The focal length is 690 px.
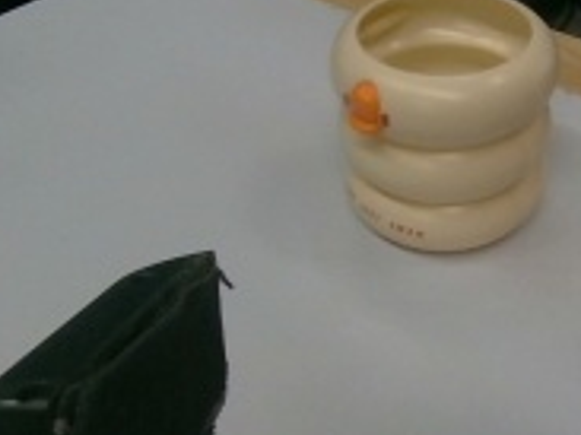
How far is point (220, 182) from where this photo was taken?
40.3 centimetres

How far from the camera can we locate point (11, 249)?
0.387m

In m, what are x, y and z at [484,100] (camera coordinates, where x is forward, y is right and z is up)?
(0.274, 0.079, 0.048)

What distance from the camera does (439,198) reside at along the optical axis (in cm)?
30.5

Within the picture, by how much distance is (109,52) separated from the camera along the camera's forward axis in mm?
523

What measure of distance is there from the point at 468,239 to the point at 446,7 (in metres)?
0.112

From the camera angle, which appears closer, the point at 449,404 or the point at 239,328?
the point at 449,404

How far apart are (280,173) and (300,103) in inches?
2.68

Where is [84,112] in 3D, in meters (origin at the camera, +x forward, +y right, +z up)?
(0.472, -0.124, 0.065)

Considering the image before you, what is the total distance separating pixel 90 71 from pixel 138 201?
0.148 metres

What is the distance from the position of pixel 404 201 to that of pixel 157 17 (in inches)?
12.23

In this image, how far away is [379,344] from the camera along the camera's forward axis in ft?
0.998

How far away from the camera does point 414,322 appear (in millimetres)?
309

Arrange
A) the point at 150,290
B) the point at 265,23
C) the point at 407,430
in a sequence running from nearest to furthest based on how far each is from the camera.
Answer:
the point at 150,290
the point at 407,430
the point at 265,23

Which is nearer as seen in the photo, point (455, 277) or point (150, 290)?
point (150, 290)

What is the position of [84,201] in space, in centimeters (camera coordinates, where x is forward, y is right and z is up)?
(40.7, -10.8, 0.8)

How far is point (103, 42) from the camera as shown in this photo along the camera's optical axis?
0.535m

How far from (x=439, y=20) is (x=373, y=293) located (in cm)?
13.5

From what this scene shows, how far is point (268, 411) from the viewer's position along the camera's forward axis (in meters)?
0.290

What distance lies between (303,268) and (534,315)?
11.5cm

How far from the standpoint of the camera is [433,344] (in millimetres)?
299

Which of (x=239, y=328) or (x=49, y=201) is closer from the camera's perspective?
(x=239, y=328)

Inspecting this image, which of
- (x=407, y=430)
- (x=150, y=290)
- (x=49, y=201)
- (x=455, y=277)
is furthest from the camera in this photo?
(x=49, y=201)
